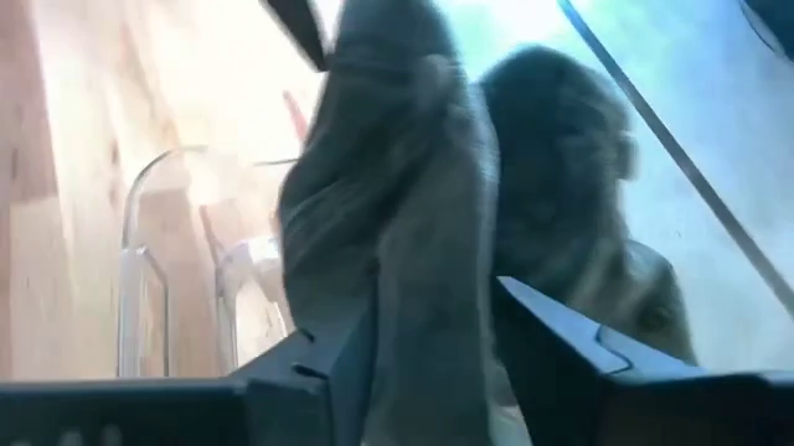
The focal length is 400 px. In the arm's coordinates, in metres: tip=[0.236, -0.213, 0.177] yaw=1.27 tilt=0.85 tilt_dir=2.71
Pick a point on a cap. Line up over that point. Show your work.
Cap: pixel (427, 285)
Where the gripper would land: (441, 292)
Error right in the image ≈ -0.006 m
Error up in the image ≈ -0.002 m
Image right, in the arm's axes = (cos(yaw), sin(yaw)) = (cos(1.27), sin(1.27)) = (0.296, 0.955)
Image up, in the arm's axes = (-sin(yaw), cos(yaw)) = (-0.955, 0.296)
Move = error right × image right + error up × image up = -0.006 × (0.296, 0.955) + (-0.002) × (-0.955, 0.296) = (0.000, -0.006) m
Target = tip + move = (0.236, -0.213) + (0.000, -0.006) = (0.236, -0.219) m
Distance to move = √(0.000² + (-0.006)²) = 0.006 m
Lined up before the move (within 0.02 m)? 0.006 < 0.02, so yes
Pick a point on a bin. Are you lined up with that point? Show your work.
Bin: pixel (174, 259)
Where the gripper would land: (441, 292)
Error right in the image ≈ -0.148 m
Error up in the image ≈ 0.075 m
Image right, in the arm's axes = (cos(yaw), sin(yaw)) = (cos(1.27), sin(1.27)) = (0.296, 0.955)
Image up, in the arm's axes = (-sin(yaw), cos(yaw)) = (-0.955, 0.296)
Move = error right × image right + error up × image up = -0.148 × (0.296, 0.955) + 0.075 × (-0.955, 0.296) = (-0.115, -0.119) m
Target = tip + move = (0.236, -0.213) + (-0.115, -0.119) = (0.121, -0.332) m
Distance to move = √((-0.115)² + (-0.119)²) = 0.165 m
Lined up (within 0.02 m)? 0.165 ≥ 0.02, so no
